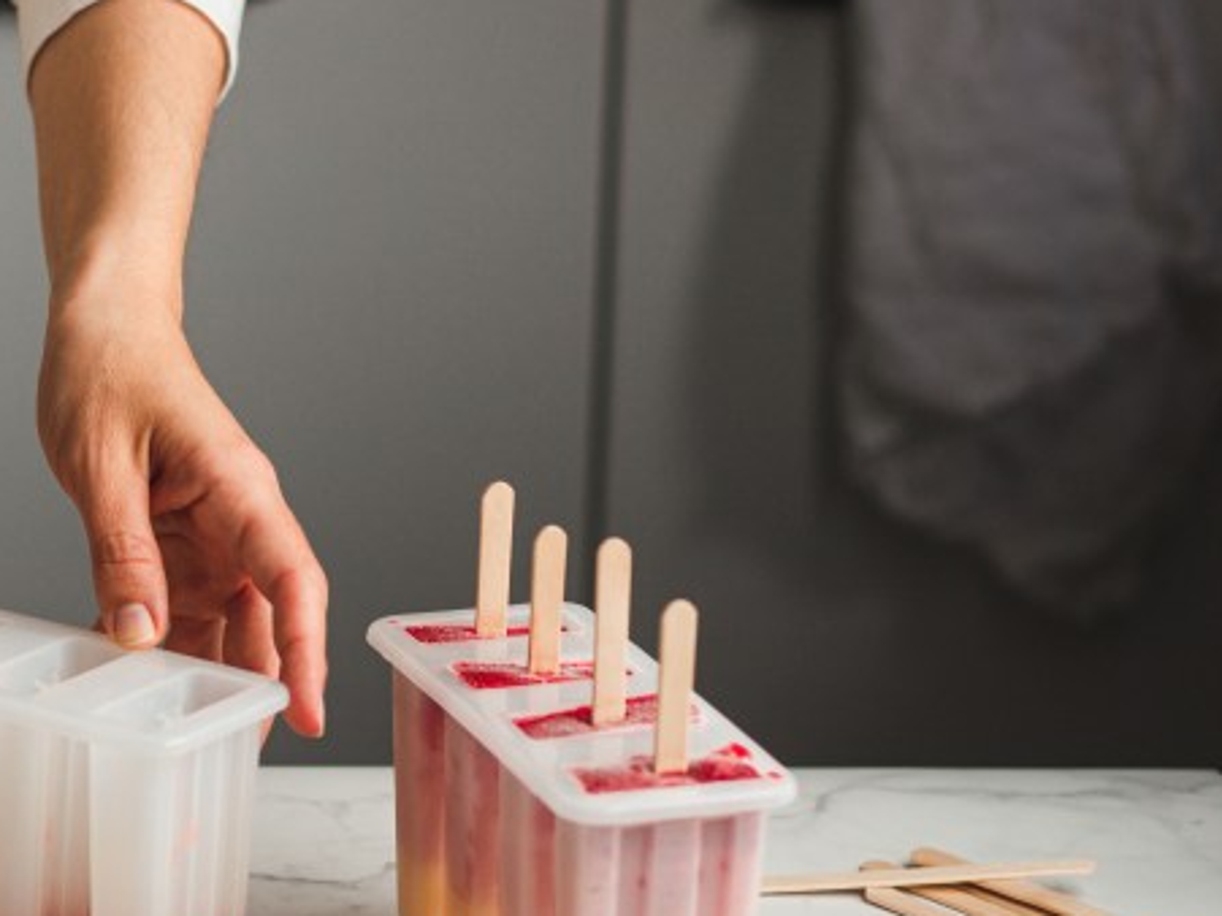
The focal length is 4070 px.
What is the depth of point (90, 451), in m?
1.358
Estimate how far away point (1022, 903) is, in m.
1.353
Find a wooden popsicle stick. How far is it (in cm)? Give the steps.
Location: (922, 876)
Edges: (760, 887), (1090, 865)
Span in pixels = √((1090 − 760)² + (887 − 865)²) = 331 px
Actual span ≈ 11.1 cm
Distance = focal length × actual span / span in pixels = 4070 × 11.1 / 331 = 136.5 cm
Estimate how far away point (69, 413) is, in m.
1.373
